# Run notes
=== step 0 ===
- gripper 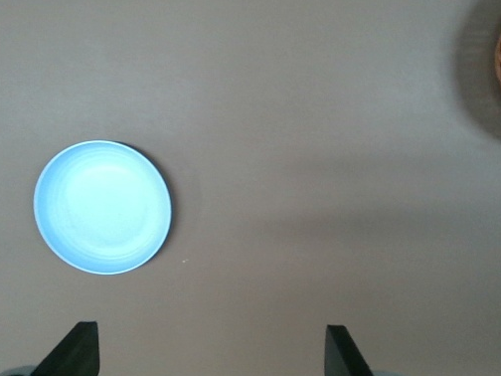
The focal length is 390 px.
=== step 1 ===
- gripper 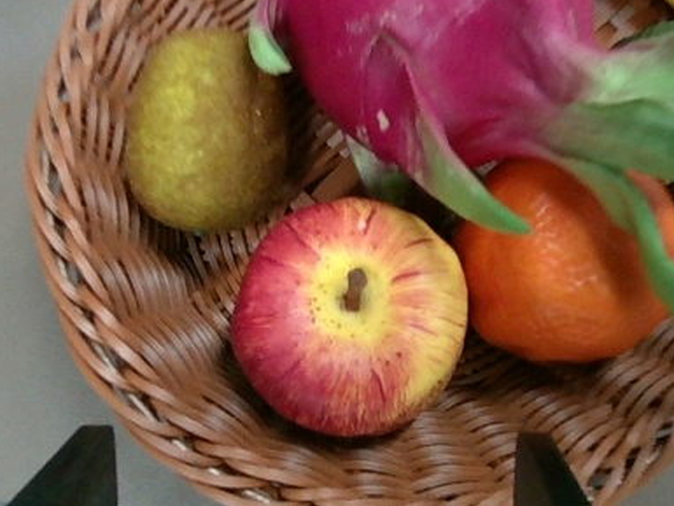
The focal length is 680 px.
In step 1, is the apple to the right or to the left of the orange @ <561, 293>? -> Left.
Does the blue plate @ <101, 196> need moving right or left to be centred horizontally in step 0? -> Right.
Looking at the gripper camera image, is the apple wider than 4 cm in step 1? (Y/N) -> Y.
